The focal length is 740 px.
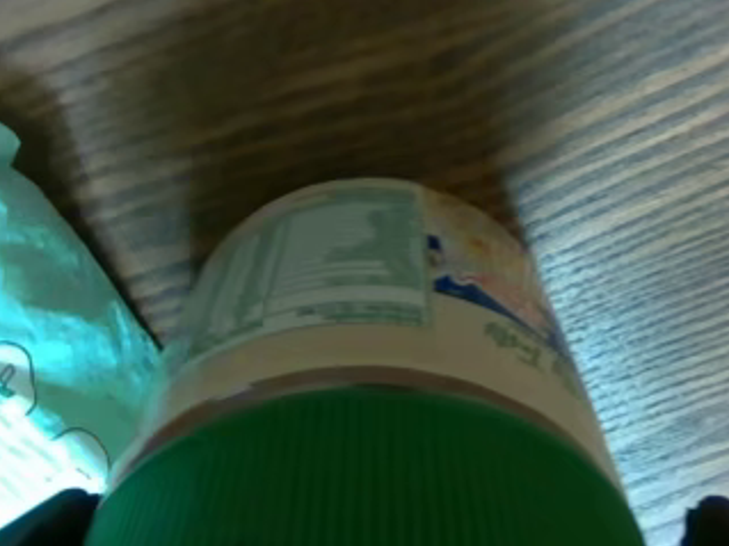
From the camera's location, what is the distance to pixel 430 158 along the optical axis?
127mm

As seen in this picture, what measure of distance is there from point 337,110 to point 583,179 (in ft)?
0.146

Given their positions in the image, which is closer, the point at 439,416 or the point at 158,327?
the point at 439,416

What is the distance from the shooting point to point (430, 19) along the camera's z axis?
0.380 feet

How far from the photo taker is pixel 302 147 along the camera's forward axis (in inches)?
4.96

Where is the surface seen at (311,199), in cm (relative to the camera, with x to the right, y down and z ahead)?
(-0.8, -1.2, 12.1)

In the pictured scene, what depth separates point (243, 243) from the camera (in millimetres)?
116

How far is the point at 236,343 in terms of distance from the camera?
8.4 cm

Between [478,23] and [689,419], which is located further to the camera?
[689,419]

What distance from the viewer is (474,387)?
7.5 centimetres

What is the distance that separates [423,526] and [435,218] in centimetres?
6.0

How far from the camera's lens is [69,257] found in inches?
4.88

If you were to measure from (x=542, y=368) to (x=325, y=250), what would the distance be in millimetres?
32

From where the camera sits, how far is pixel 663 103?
4.78 inches

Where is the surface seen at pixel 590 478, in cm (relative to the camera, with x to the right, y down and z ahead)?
(2.3, 2.1, 7.4)

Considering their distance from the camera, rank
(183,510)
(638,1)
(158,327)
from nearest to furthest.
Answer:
(183,510), (638,1), (158,327)

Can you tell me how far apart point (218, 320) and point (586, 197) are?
7.1 centimetres

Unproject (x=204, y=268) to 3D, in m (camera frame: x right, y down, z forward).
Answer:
(-0.027, -0.001, 0.128)

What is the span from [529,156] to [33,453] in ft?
0.317

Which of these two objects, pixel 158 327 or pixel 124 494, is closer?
pixel 124 494

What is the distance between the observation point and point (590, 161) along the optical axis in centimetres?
12.6

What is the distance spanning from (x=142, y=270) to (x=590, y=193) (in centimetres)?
8.2

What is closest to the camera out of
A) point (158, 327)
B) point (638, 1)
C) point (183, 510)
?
point (183, 510)
